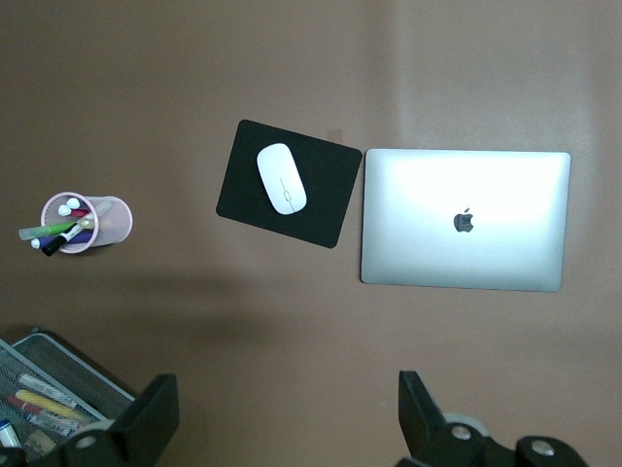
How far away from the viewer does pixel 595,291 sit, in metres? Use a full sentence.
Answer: The distance between the lens and pixel 595,291 is 0.570 metres.
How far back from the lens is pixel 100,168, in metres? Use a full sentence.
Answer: Pixel 100,168 lies at roughly 0.645 metres from the camera.
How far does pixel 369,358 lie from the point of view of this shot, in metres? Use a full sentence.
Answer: Pixel 369,358 appears at a camera distance of 0.616 metres.
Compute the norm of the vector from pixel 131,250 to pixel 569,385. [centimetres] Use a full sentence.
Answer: The distance of pixel 131,250 from pixel 569,385 is about 74.8 centimetres.
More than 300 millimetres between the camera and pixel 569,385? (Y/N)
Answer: Y.
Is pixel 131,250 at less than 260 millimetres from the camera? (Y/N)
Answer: N.
